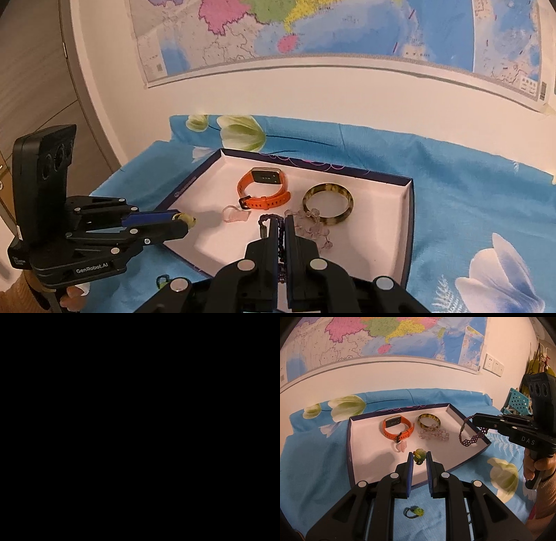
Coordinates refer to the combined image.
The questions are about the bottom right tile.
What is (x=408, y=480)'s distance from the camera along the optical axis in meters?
0.078

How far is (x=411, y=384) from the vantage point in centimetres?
33.2

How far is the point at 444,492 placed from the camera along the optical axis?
6.6 cm

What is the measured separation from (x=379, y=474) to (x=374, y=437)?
8.7 centimetres

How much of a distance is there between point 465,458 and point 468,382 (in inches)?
14.78

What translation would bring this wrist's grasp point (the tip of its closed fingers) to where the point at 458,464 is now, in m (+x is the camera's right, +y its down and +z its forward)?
(0.067, 0.028, 0.033)

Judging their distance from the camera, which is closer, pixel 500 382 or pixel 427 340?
pixel 427 340

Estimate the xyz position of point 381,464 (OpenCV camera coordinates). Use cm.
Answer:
(-6.7, 6.4, 17.4)

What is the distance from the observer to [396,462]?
7.18 inches

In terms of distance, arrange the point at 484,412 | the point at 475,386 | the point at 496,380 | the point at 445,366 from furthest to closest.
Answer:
the point at 496,380 → the point at 475,386 → the point at 484,412 → the point at 445,366

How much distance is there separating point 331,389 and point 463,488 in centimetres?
36.8

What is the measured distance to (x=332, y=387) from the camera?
0.712 ft

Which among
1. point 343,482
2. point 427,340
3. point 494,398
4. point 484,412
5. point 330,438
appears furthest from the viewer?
point 494,398

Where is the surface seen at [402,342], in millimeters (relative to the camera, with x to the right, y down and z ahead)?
(-45, -242, 227)

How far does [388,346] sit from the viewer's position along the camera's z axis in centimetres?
21.8

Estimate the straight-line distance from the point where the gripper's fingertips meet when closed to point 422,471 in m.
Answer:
0.064

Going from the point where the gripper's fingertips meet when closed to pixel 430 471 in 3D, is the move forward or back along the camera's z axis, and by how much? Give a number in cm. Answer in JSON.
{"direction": "back", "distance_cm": 4.4}

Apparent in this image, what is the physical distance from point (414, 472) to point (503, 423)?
16.2 cm

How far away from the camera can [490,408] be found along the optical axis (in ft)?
1.521

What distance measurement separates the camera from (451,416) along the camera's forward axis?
12.92 inches

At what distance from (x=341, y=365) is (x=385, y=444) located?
0.251 m

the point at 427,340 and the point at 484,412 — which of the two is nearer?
the point at 427,340

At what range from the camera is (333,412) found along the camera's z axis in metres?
0.242

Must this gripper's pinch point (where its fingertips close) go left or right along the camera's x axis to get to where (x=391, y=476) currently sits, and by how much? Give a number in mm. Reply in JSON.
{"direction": "left", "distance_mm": 22}

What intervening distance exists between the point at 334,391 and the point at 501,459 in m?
0.517

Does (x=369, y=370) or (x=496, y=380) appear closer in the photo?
(x=369, y=370)

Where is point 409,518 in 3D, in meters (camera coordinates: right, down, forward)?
(-0.014, 0.131, 0.112)
